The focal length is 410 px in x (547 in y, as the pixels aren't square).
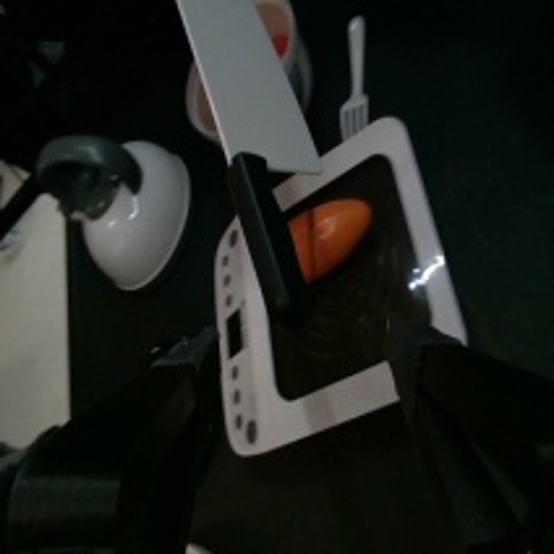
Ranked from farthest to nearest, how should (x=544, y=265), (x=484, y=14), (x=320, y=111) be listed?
(x=320, y=111)
(x=484, y=14)
(x=544, y=265)

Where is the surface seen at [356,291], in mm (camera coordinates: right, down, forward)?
(54, 7, 278)

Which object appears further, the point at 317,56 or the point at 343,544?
the point at 317,56

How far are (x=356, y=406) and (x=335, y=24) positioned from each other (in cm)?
26.6

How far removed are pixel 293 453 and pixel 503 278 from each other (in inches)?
6.24

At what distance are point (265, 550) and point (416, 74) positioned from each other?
28.3 cm

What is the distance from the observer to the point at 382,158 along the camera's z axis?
28.9cm

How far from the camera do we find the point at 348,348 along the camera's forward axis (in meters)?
0.271

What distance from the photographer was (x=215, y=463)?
32.3 centimetres

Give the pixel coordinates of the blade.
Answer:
[231,64]

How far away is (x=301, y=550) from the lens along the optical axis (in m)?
0.263

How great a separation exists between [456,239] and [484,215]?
0.020m

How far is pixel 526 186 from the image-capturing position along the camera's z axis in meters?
0.245

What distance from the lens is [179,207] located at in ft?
1.209

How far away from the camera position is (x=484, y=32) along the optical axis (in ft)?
0.953

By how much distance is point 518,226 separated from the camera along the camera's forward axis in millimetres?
241

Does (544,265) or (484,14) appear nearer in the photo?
(544,265)

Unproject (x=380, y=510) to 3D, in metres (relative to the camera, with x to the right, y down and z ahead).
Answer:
(0.063, 0.107, 0.244)
